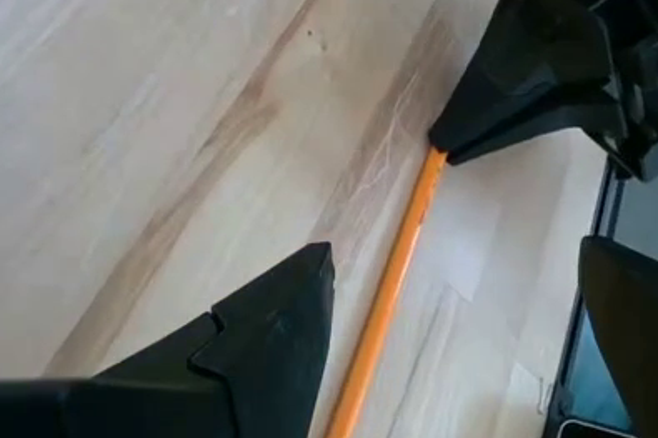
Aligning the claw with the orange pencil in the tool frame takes 1 inch to the left and 3 inches down.
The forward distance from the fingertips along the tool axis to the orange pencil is 3 inches.
